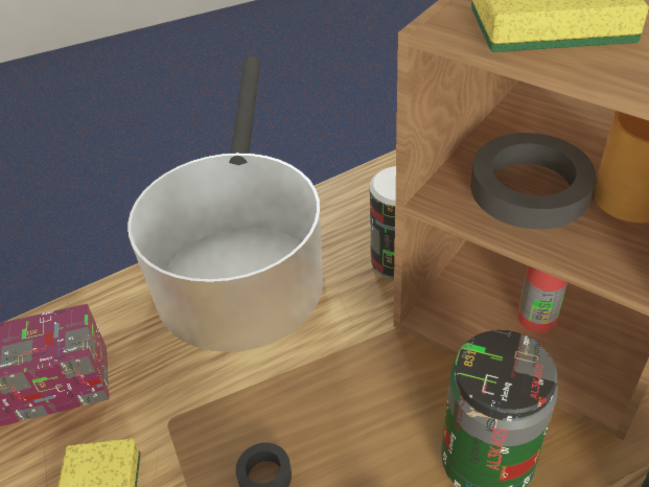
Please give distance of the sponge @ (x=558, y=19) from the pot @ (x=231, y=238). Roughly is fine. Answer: 20 in
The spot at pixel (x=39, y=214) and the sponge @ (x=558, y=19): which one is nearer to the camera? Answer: the sponge @ (x=558, y=19)
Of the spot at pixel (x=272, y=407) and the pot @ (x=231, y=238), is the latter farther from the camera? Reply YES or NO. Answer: YES
